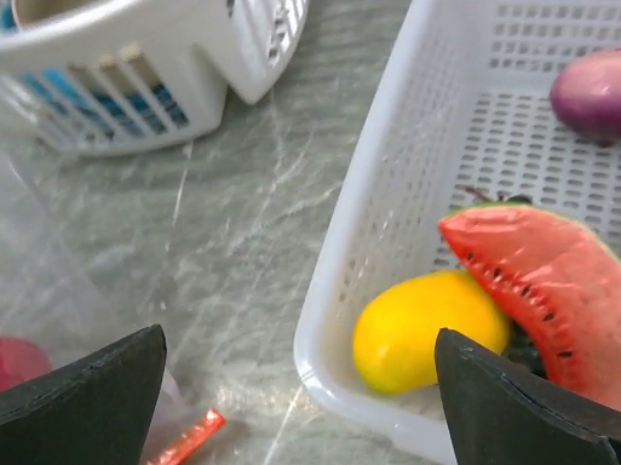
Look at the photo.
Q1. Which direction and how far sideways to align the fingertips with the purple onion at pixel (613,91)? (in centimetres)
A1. right by 19.8cm

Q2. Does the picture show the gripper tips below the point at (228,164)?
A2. yes

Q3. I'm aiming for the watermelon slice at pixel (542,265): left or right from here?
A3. right

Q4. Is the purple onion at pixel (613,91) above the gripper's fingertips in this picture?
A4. yes

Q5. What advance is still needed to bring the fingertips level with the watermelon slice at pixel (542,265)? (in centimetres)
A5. 8.8cm

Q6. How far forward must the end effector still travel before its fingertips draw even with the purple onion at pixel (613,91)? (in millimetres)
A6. 212mm

